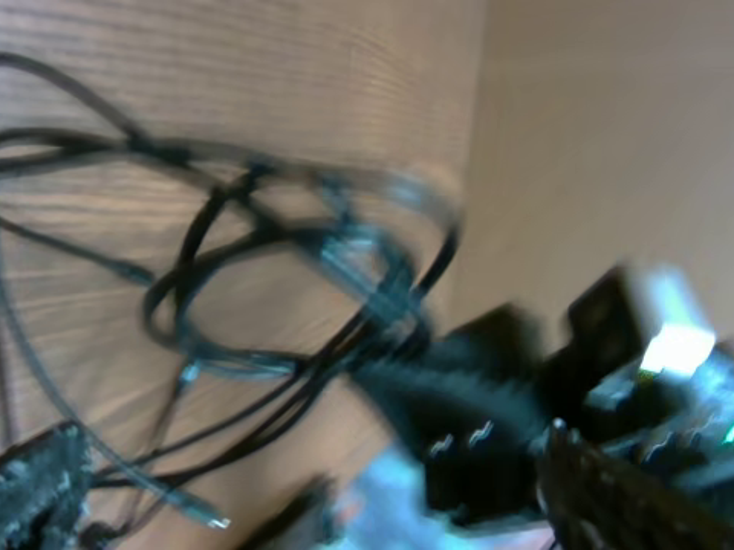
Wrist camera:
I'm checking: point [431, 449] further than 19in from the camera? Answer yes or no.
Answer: no
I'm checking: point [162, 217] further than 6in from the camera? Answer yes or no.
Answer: yes
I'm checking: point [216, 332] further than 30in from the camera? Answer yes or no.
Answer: no
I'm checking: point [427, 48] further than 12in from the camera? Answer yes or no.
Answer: yes
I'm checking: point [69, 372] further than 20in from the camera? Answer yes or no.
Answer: no
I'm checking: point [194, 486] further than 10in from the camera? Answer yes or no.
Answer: yes
